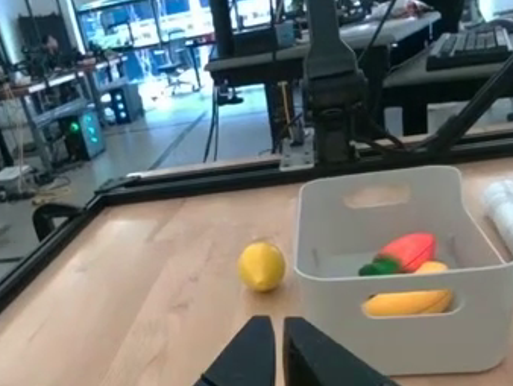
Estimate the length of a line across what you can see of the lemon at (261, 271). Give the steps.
Real size ≈ 4.6 cm
Edge pixels: (261, 242), (261, 291)
Size in pixels = 291 - 242 = 49 px
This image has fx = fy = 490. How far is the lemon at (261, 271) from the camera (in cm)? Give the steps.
Distance = focal length × real size / size in pixels = 490 × 4.6 / 49 = 46.0 cm
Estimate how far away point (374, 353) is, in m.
0.32
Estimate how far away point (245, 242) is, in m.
0.56
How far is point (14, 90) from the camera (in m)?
4.08
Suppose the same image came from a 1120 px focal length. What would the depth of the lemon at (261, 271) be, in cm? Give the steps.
Distance = focal length × real size / size in pixels = 1120 × 4.6 / 49 = 105.1 cm
